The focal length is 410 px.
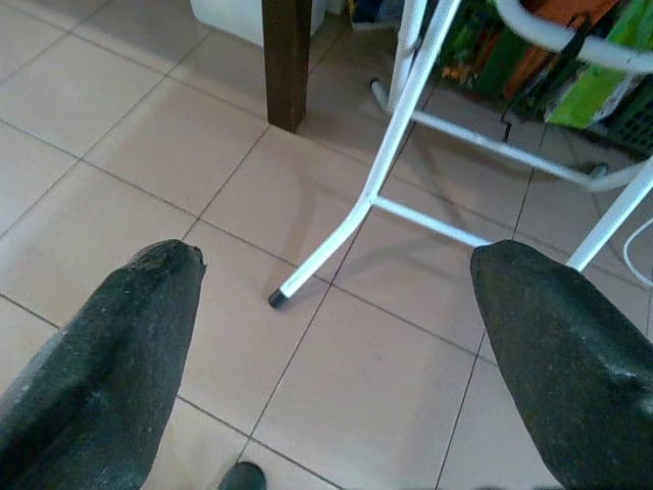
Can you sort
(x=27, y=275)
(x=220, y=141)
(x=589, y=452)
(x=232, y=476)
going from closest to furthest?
(x=589, y=452) → (x=232, y=476) → (x=27, y=275) → (x=220, y=141)

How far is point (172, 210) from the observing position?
0.83 m

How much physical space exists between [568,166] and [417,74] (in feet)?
1.80

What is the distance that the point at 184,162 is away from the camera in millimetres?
883

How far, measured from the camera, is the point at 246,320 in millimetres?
730

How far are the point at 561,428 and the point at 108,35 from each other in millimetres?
1294

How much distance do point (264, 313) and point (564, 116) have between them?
78.4 centimetres

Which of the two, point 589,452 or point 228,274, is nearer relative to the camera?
point 589,452

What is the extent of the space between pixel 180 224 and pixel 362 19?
2.329 feet

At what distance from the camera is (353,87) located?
1011mm

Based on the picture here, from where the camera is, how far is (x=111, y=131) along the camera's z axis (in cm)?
91.5

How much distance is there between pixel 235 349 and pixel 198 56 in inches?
29.60

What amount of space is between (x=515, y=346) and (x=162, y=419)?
0.07 metres

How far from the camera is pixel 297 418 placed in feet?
2.17

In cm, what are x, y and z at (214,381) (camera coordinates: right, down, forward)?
(-18.2, 23.8, 68.1)

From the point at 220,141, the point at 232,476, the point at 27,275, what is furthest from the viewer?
the point at 220,141

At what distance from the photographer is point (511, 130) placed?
0.97 m

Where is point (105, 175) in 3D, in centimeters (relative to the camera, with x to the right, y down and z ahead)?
(-45.8, -13.1, 86.0)

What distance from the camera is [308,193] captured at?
86.0cm

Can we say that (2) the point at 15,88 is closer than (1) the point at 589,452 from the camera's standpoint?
No

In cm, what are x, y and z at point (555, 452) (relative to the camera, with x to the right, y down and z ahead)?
(4.0, 3.7, 7.0)

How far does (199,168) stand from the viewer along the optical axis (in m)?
0.88

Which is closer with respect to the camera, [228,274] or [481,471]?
[481,471]
